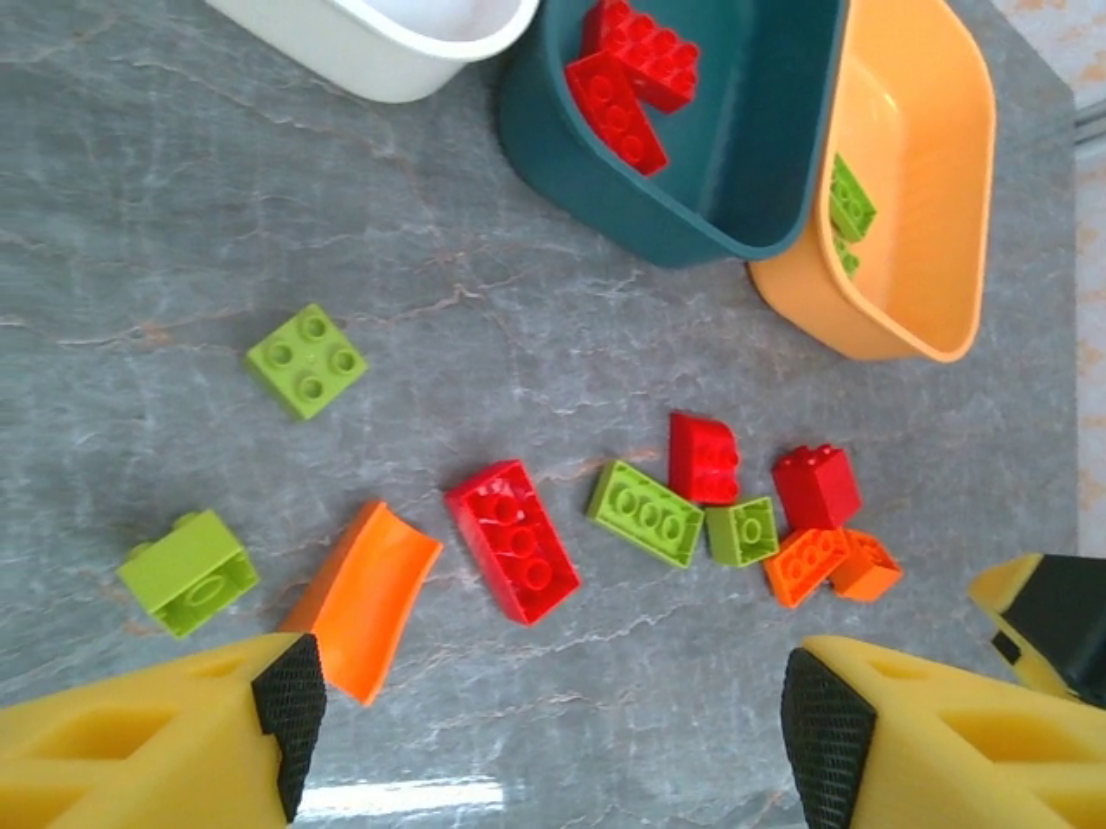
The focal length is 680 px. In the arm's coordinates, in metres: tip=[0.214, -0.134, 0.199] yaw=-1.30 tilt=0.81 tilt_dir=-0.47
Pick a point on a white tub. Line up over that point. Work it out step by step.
White tub: at (386, 50)
Where the gripper would land: (260, 561)
Gap right in the picture: about 0.024 m
Gap up in the picture: about 0.180 m
Picture right, in the arm's axes = (cos(yaw), sin(yaw)) = (cos(-1.30), sin(-1.30)) = (0.267, -0.964)
Picture up, in the arm's axes = (-sin(yaw), cos(yaw)) = (0.964, 0.267)
Move = gap right * picture right + gap up * picture up = 0.024 * (0.267, -0.964) + 0.180 * (0.964, 0.267) = (0.180, 0.025) m
Target = tip + move = (0.214, -0.134) + (0.180, 0.025) = (0.394, -0.109) m
Distance to move = sqrt(0.180^2 + 0.025^2) = 0.182 m
Lined up before moving (within 0.02 m)? 0.182 >= 0.02, so no
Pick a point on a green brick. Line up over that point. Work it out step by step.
Green brick: at (635, 508)
Where the gripper would land: (260, 561)
Gap right in the picture: about 0.169 m
Gap up in the picture: about 0.015 m
Picture right, in the arm's axes = (cos(yaw), sin(yaw)) = (cos(-1.30), sin(-1.30)) = (0.267, -0.964)
Picture up, in the arm's axes = (-sin(yaw), cos(yaw)) = (0.964, 0.267)
Move = gap right * picture right + gap up * picture up = 0.169 * (0.267, -0.964) + 0.015 * (0.964, 0.267) = (0.060, -0.159) m
Target = tip + move = (0.214, -0.134) + (0.060, -0.159) = (0.274, -0.293) m
Distance to move = sqrt(0.060^2 + (-0.159)^2) = 0.170 m
Lined up before moving (within 0.02 m)? 0.170 >= 0.02, so no
